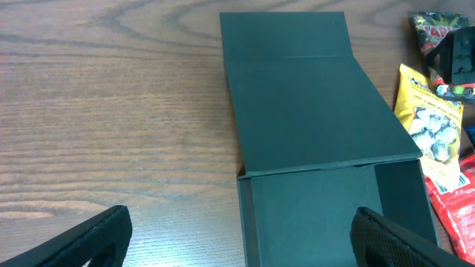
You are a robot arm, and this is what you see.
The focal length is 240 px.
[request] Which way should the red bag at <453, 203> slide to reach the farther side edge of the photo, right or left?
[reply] left
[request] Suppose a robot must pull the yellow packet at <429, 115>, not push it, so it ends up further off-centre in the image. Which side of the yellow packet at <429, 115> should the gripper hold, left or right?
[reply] right
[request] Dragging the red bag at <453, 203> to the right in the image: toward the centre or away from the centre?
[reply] away from the centre
